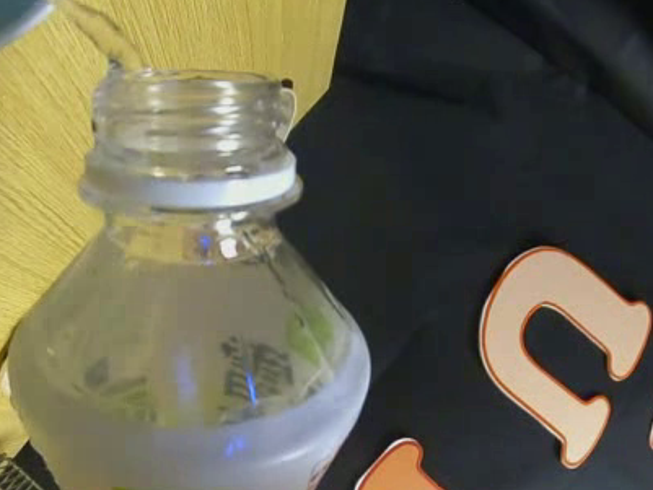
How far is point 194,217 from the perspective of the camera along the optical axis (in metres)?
0.071

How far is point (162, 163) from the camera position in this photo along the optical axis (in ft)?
0.221

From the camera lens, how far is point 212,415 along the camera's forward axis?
0.066m

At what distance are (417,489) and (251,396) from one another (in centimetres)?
70.6

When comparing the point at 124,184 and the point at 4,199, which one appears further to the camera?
the point at 4,199

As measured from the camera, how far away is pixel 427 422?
0.701 metres

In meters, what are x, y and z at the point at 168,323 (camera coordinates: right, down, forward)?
(-0.021, 0.012, 0.070)

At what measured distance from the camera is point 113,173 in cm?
6.8

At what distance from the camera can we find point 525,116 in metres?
0.934

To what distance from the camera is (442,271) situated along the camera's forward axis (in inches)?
31.19

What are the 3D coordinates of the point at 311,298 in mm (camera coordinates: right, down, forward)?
(-2, 10, 83)

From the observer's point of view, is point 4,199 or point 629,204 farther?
point 629,204

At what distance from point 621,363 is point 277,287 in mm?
905

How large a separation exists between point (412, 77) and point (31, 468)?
0.955 meters

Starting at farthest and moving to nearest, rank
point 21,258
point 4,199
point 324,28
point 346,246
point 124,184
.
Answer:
point 346,246, point 324,28, point 21,258, point 4,199, point 124,184

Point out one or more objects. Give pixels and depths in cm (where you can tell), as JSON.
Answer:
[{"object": "clear plastic bottle", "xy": [189, 357]}, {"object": "booth wall", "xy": [601, 192], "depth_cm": 90.5}]

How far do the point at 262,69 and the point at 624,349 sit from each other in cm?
75.5

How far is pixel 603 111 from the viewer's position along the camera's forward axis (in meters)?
0.978
